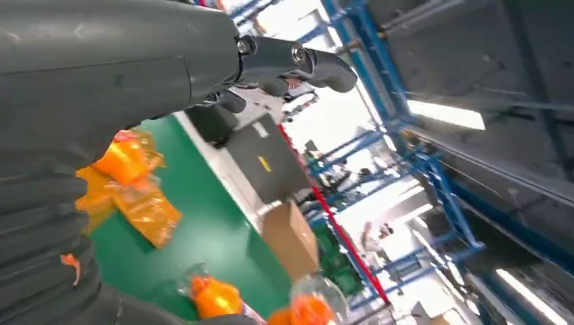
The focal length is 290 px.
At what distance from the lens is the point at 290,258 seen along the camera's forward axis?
3.360 ft

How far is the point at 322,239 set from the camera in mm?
3043

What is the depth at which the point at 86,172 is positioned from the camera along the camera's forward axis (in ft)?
1.471

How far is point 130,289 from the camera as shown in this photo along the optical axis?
0.415m

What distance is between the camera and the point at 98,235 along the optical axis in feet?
1.352
